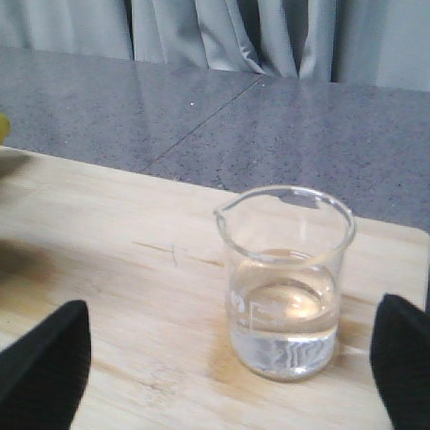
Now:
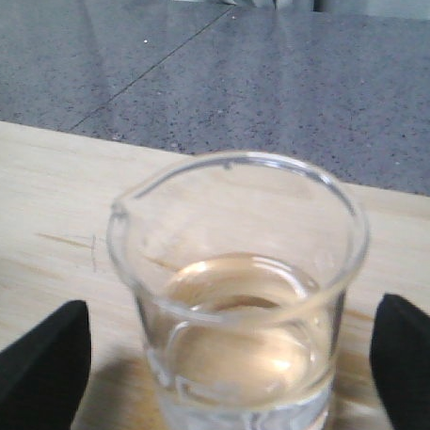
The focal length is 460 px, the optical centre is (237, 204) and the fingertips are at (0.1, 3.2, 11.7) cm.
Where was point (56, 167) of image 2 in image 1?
[139, 198]
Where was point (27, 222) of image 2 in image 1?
[125, 234]
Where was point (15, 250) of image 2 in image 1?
[119, 252]
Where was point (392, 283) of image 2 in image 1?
[380, 281]
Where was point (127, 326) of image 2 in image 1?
[202, 300]
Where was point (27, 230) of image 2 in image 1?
[126, 240]
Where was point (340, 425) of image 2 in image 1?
[341, 358]
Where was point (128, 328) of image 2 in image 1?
[203, 301]
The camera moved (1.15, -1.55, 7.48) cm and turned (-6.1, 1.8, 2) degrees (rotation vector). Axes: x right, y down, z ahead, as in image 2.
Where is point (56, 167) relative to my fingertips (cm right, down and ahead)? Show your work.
In image 1: (139, 198)
Lens distortion: small
Without the rotation = (139, 198) rotated by (6.1, -1.8, -2) degrees = (122, 152)
Shift in x = 122 - 56 = 66 px
Pixels from centre = 122 - 237 = -115 px
Depth = (focal length * move right - pixels from centre * move ahead) / shift = (460 * 1.15 - (-115) * 7.48) / 66 = (529 - (-860.2)) / 66 = 1389.2 / 66 = 21.0 cm
Right of the camera = (x - centre x) * depth / focal length = (56 - 237) * 21.0 / 460 = -8.3 cm
Down from the camera = (y - centre y) * depth / focal length = (167 - 204) * 21.0 / 460 = -1.7 cm
Offset = (right, down, depth) - fingertips = (-8.3, -1.7, 21.0) - (0.1, 3.2, 11.7) = (-8.4, -4.9, 9.3) cm
Would closing now pinch that exact spot? no
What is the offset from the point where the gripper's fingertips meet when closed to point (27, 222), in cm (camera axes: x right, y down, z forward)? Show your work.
In image 1: (125, 234)
Lens distortion: small
Without the rotation = (125, 234) rotated by (6.1, -1.8, -2) degrees = (110, 189)
Shift in x = 110 - 27 = 83 px
Pixels from centre = 110 - 237 = -127 px
Depth = (focal length * move right - pixels from centre * move ahead) / shift = (460 * 1.15 - (-127) * 7.48) / 83 = (529 - (-949.96)) / 83 = 1478.96 / 83 = 17.8 cm
Right of the camera = (x - centre x) * depth / focal length = (27 - 237) * 17.8 / 460 = -8.1 cm
Down from the camera = (y - centre y) * depth / focal length = (222 - 204) * 17.8 / 460 = 0.7 cm
Offset = (right, down, depth) - fingertips = (-8.1, 0.7, 17.8) - (0.1, 3.2, 11.7) = (-8.2, -2.5, 6.1) cm
Would closing now pinch that exact spot? no
